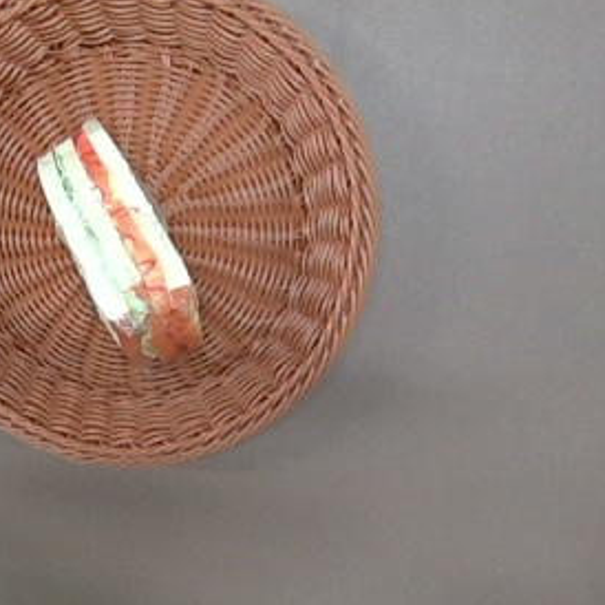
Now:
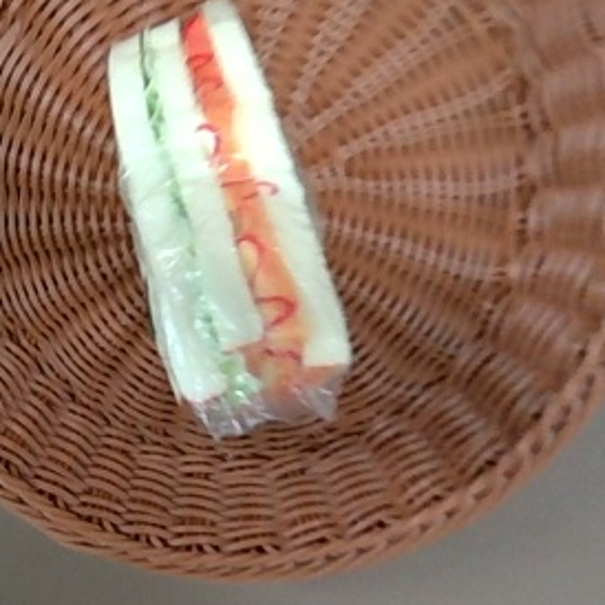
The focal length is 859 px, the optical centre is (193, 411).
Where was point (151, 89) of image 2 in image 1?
[63, 176]
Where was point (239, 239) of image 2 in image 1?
[122, 238]
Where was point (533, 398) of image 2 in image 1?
[330, 296]
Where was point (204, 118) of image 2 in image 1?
[93, 183]
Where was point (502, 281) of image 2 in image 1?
[301, 237]
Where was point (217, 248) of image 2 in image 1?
[112, 245]
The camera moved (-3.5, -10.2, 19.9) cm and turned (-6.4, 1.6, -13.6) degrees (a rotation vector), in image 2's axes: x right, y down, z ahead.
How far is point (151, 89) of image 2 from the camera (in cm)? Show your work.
Same point in image 1: (63, 176)
Lens distortion: small
Without the rotation = (63, 176) rotated by (6.4, -1.6, 13.6) degrees = (106, 40)
Shift in y = 40 − 89 = -49 px
Pixels from centre = 40 − 411 = -371 px
Depth = (focal length × move down − pixels from centre × move ahead) ÷ shift = (859 × (-10.2) − (-371) × 19.9) ÷ (-49) = (-8761.8 − (-7382.9)) ÷ (-49) = -1378.9 ÷ (-49) = 28.1 cm
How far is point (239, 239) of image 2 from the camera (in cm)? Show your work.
Same point in image 1: (122, 238)
Lens distortion: small
Without the rotation = (122, 238) rotated by (6.4, -1.6, 13.6) degrees = (151, 121)
Shift in y = 121 − 239 = -118 px
Pixels from centre = 121 − 411 = -290 px
Depth = (focal length × move down − pixels from centre × move ahead) ÷ shift = (859 × (-10.2) − (-290) × 19.9) ÷ (-118) = (-8761.8 − (-5771)) ÷ (-118) = -2990.8 ÷ (-118) = 25.3 cm
